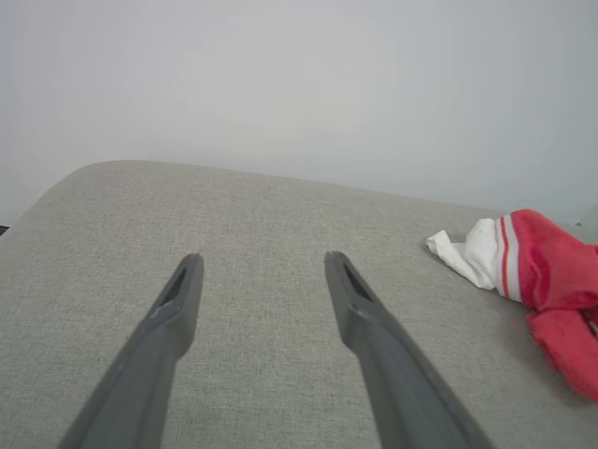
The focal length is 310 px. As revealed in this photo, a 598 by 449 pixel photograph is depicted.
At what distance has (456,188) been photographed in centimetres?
64.8

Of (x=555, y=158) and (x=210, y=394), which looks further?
(x=555, y=158)

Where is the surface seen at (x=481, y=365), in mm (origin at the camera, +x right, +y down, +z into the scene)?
(141, 109, 250)

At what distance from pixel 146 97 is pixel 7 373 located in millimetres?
417

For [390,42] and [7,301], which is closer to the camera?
[7,301]

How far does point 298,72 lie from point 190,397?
1.466 ft

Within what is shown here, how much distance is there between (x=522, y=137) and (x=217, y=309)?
627 millimetres

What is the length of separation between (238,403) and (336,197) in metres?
0.270

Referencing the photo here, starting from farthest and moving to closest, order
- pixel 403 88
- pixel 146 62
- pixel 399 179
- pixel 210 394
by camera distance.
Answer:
pixel 399 179
pixel 403 88
pixel 146 62
pixel 210 394

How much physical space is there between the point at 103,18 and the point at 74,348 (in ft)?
1.424

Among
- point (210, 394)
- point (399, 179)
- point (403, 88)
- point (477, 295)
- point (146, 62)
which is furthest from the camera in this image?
point (399, 179)

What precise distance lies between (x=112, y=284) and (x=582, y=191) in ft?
2.921

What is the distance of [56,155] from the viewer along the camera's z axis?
50.6 centimetres

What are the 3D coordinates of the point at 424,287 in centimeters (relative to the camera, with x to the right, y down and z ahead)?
(11.7, 5.9, 29.9)

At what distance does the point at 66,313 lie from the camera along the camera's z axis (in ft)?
0.721

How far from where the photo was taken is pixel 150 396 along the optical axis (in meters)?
0.059

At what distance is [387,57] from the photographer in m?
0.467

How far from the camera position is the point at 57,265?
253 mm

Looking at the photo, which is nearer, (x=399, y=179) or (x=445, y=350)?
(x=445, y=350)

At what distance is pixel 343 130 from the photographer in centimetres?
53.8

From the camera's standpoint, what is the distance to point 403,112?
52.8 centimetres

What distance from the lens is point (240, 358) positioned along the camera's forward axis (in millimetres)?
218

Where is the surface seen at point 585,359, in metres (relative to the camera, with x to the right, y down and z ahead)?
(0.206, 0.097, 0.231)
